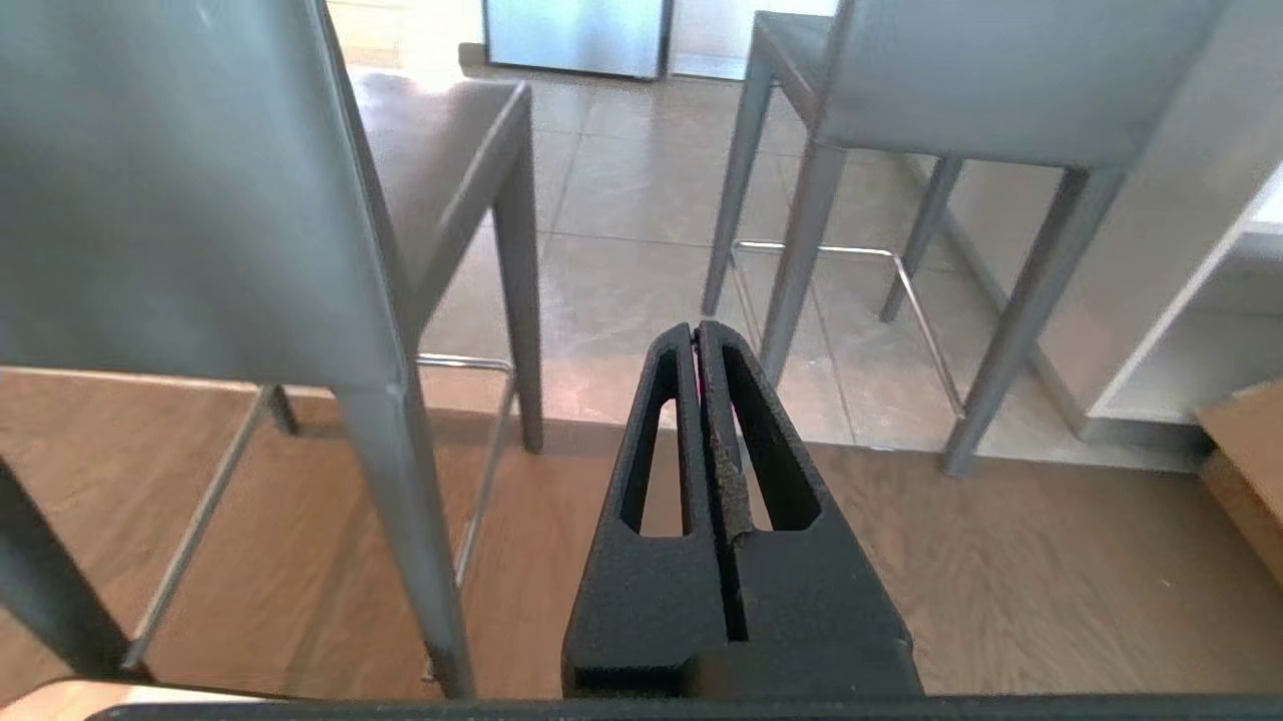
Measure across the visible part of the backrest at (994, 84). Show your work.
Actual size ≈ 36.6 cm
Edge pixels: (828, 84), (1179, 84)
Size in the image = 1179 − 828 = 351 px
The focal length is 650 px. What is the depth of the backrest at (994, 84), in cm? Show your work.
Distance = focal length × actual size ÷ size in the image = 650 × 36.6 ÷ 351 = 67.8 cm
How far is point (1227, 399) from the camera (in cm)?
101.8
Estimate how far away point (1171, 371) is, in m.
1.12
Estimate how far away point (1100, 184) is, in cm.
74.5
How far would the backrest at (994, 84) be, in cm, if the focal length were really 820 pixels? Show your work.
Distance = focal length × actual size ÷ size in the image = 820 × 36.6 ÷ 351 = 85.5 cm
